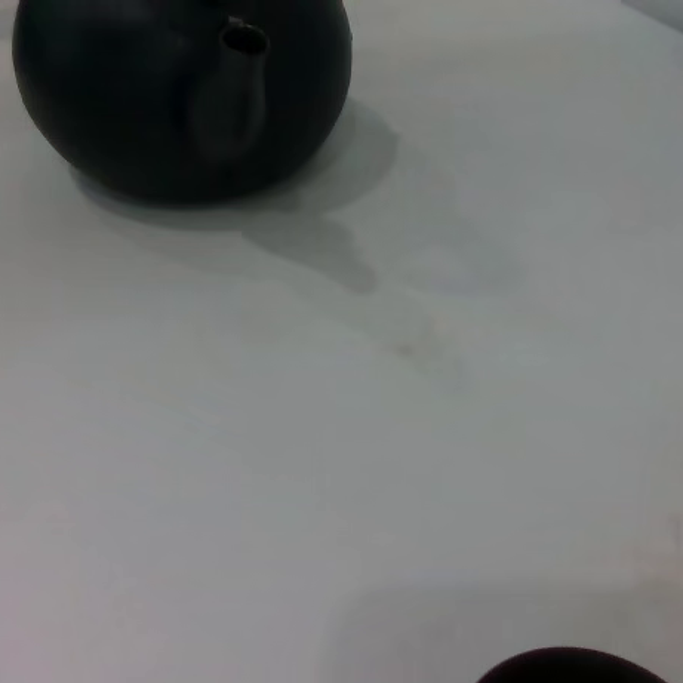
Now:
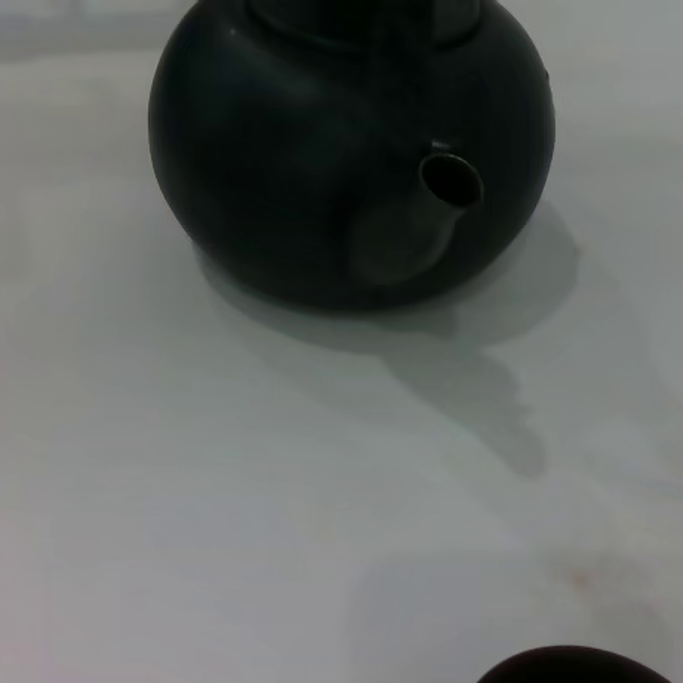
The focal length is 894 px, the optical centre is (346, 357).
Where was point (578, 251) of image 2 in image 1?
[396, 137]
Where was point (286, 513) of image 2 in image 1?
[172, 344]
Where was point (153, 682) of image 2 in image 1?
[79, 462]
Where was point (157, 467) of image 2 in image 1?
[62, 329]
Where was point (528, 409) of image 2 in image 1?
[361, 250]
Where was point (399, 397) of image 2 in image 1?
[257, 257]
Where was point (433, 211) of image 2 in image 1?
[237, 68]
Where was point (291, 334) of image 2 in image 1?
[162, 226]
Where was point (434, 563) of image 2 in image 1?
[294, 359]
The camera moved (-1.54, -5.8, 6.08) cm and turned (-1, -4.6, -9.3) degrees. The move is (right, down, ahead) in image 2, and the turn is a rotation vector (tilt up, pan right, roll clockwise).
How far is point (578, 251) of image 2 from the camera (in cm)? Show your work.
Match in image 1: (396, 137)
Lens distortion: small
With the camera's turn undone = (396, 137) rotated by (1, 4.6, 9.3) degrees = (505, 135)
Disparity in y = 135 − 251 = -116 px
Pixels from centre = 135 − 357 = -222 px
Depth = (focal length × move down − pixels from centre × move ahead) / disparity = (894 × (-5.8) − (-222) × 6.08) / (-116) = (-5185.2 − (-1349.76)) / (-116) = -3835.44 / (-116) = 33.1 cm
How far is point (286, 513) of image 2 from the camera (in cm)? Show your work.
Match in image 1: (172, 344)
Lens distortion: small
With the camera's turn undone = (172, 344) rotated by (1, 4.6, 9.3) degrees = (251, 307)
Disparity in y = 307 − 513 = -206 px
Pixels from centre = 307 − 357 = -50 px
Depth = (focal length × move down − pixels from centre × move ahead) / disparity = (894 × (-5.8) − (-50) × 6.08) / (-206) = (-5185.2 − (-304)) / (-206) = -4881.2 / (-206) = 23.7 cm
